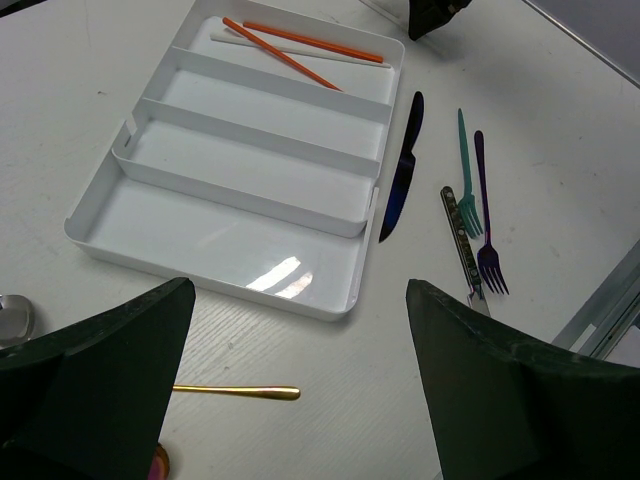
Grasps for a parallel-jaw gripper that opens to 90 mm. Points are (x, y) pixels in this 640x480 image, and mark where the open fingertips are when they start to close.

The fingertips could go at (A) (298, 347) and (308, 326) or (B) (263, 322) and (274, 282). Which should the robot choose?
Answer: B

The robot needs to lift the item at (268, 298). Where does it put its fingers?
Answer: [[263, 315], [271, 288]]

